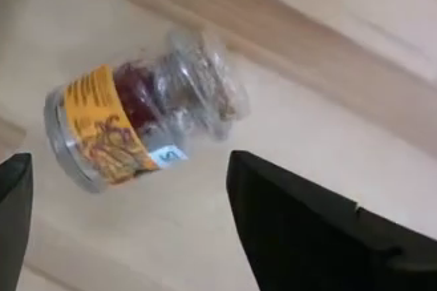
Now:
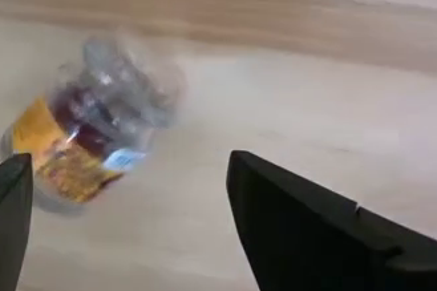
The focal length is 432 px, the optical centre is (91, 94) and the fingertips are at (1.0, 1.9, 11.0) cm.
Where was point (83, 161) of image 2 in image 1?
[132, 144]
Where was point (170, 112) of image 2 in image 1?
[228, 125]
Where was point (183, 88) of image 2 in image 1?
[245, 107]
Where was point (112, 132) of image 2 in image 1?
[170, 125]
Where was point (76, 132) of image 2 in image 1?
[136, 114]
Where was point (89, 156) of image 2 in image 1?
[139, 141]
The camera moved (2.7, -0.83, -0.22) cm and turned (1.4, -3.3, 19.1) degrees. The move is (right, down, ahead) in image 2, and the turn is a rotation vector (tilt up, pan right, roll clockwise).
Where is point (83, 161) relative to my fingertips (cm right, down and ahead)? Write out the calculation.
In image 1: (132, 144)
Lens distortion: small
Corrected for the turn = (132, 144) rotated by (-1.4, 3.3, -19.1) degrees = (173, 134)
Disparity in x = 173 - 83 = 90 px
Pixels from centre = 173 - 91 = 82 px
Depth = (focal length · move right - pixels from centre · move ahead) / disparity = (432 · 2.7 - 82 · (-0.22)) / 90 = (1166.4 - (-18.04)) / 90 = 1184.44 / 90 = 13.2 cm
Right of the camera = (x - centre x) · depth / focal length = (83 - 91) · 13.2 / 432 = -0.2 cm
Down from the camera = (y - centre y) · depth / focal length = (161 - 94) · 13.2 / 432 = 2.0 cm
Offset = (right, down, depth) - fingertips = (-0.2, 2.0, 13.2) - (1.0, 1.9, 11.0) = (-1.2, 0.1, 2.2) cm
Between the fingers? no
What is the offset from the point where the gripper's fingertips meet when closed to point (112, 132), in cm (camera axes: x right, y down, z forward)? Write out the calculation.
In image 1: (170, 125)
Lens distortion: small
Corrected for the turn = (170, 125) rotated by (-1.4, 3.3, -19.1) degrees = (203, 104)
Disparity in x = 203 - 112 = 91 px
Pixels from centre = 203 - 91 = 112 px
Depth = (focal length · move right - pixels from centre · move ahead) / disparity = (432 · 2.7 - 112 · (-0.22)) / 91 = (1166.4 - (-24.64)) / 91 = 1191.04 / 91 = 13.1 cm
Right of the camera = (x - centre x) · depth / focal length = (112 - 91) · 13.1 / 432 = 0.6 cm
Down from the camera = (y - centre y) · depth / focal length = (132 - 94) · 13.1 / 432 = 1.2 cm
Offset = (right, down, depth) - fingertips = (0.6, 1.2, 13.1) - (1.0, 1.9, 11.0) = (-0.4, -0.7, 2.1) cm
Between the fingers? no
